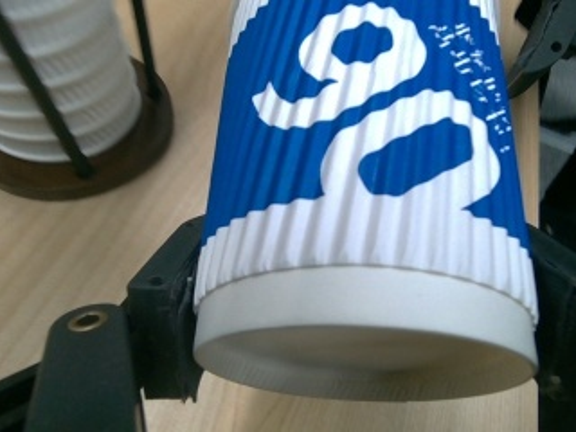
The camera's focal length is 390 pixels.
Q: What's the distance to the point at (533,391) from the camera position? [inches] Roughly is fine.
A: 7 inches
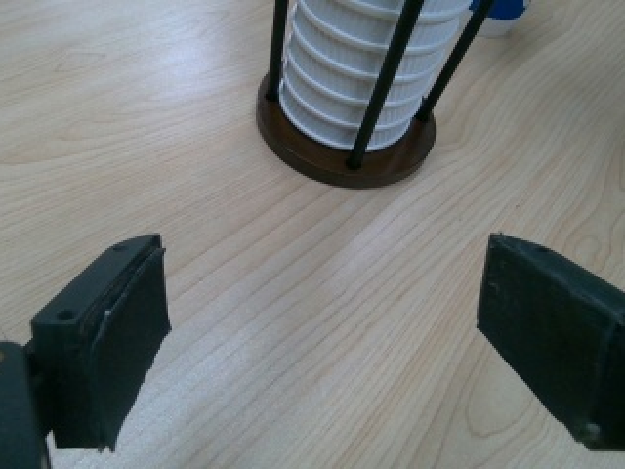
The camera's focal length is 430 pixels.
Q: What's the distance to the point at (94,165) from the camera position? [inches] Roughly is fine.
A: 8 inches
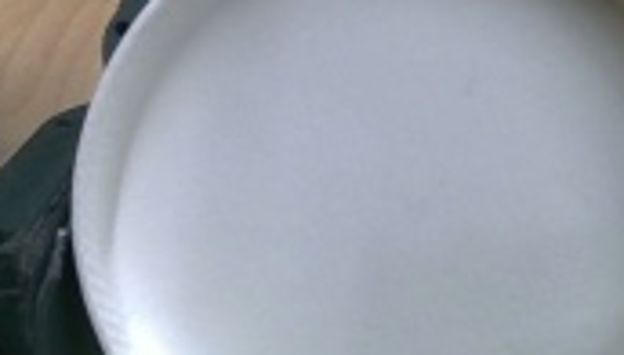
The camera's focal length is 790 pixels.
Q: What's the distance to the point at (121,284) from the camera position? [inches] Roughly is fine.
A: 3 inches
